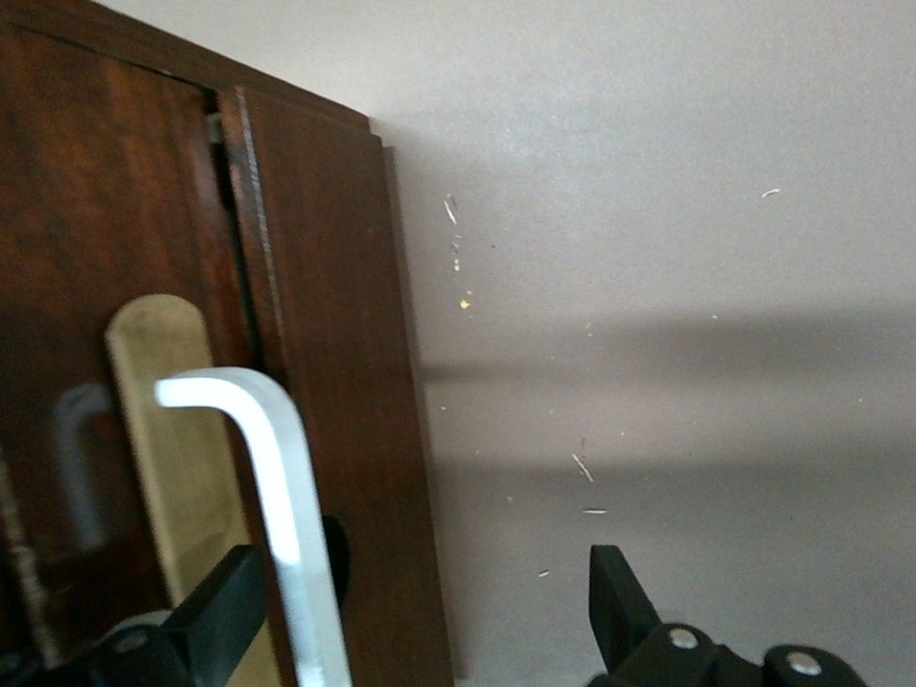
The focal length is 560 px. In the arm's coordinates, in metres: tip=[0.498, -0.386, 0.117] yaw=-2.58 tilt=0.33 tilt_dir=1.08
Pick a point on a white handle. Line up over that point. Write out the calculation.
White handle: pixel (249, 397)
Spot straight below the gripper: (511, 414)
Error right in the image ≈ -0.033 m
Error up in the image ≈ 0.057 m
Image right, in the arm's axes = (cos(yaw), sin(yaw)) = (cos(-2.58), sin(-2.58)) = (-0.846, -0.533)
Image up, in the arm's axes = (-sin(yaw), cos(yaw)) = (0.533, -0.846)
Move = error right * image right + error up * image up = -0.033 * (-0.846, -0.533) + 0.057 * (0.533, -0.846) = (0.058, -0.031) m
Goal = tip + move = (0.498, -0.386) + (0.058, -0.031) = (0.556, -0.417) m
Distance to move = sqrt(0.058^2 + (-0.031)^2) = 0.066 m
Lined up already (within 0.02 m)? 0.066 >= 0.02, so no
